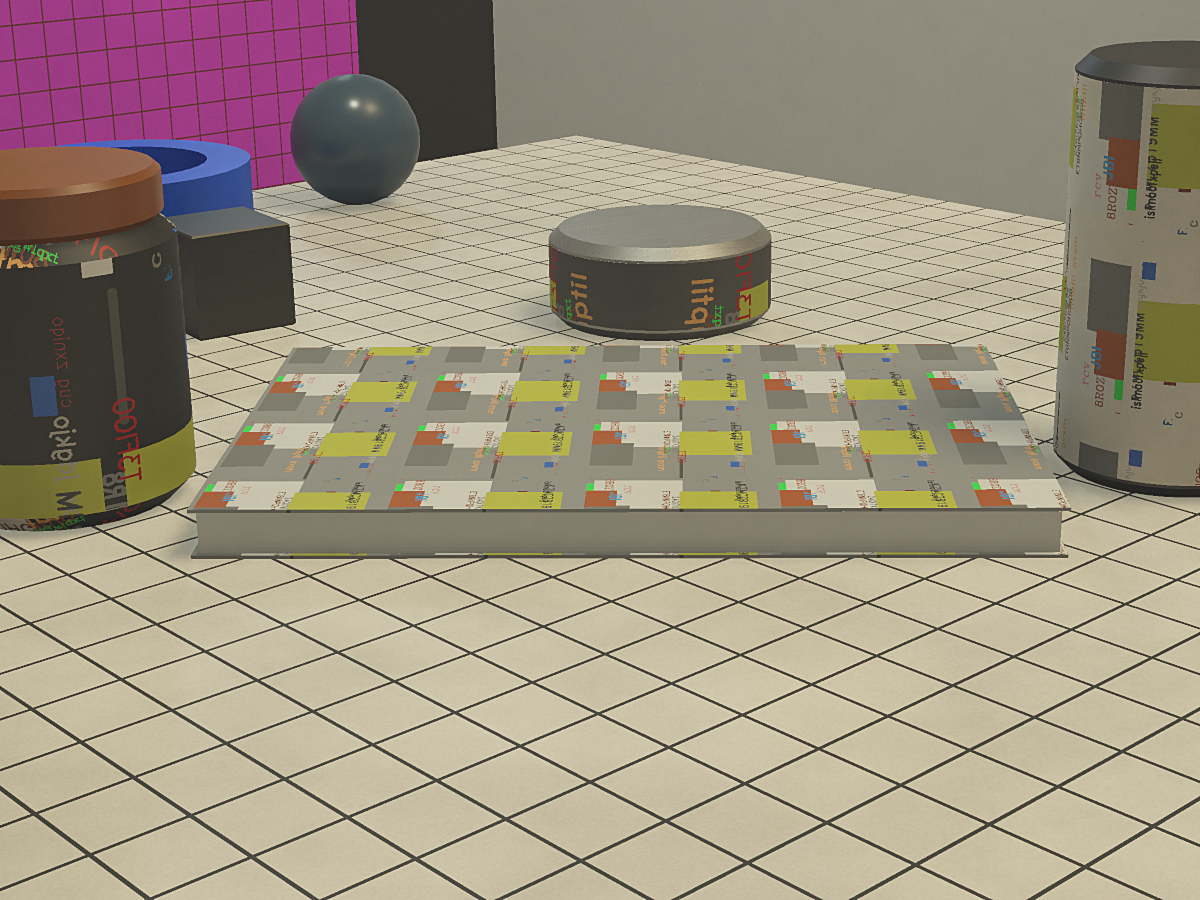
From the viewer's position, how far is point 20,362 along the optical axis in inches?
21.64

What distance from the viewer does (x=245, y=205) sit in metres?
0.84

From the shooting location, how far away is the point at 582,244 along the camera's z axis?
29.53 inches

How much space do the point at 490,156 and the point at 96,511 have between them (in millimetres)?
576

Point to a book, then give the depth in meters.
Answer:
(633,456), 0.581 meters

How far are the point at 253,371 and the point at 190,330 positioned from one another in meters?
0.06

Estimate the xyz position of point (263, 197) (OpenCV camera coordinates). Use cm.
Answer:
(-16.8, -12.6, 101.3)

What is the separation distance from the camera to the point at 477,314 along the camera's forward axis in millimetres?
790

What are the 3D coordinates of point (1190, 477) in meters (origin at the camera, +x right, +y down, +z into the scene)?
(0.167, 0.008, 0.576)

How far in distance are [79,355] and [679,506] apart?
16.8 centimetres

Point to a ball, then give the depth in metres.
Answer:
(354, 139), 0.954 metres

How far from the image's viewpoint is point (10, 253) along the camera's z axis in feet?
1.78

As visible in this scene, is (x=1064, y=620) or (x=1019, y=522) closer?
(x=1064, y=620)

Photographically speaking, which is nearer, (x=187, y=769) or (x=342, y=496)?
(x=187, y=769)

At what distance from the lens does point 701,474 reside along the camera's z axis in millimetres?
565

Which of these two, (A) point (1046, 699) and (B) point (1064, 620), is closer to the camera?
(A) point (1046, 699)

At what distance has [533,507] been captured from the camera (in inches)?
21.36

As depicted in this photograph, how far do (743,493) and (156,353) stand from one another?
6.65 inches

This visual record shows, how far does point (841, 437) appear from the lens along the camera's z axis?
594 millimetres
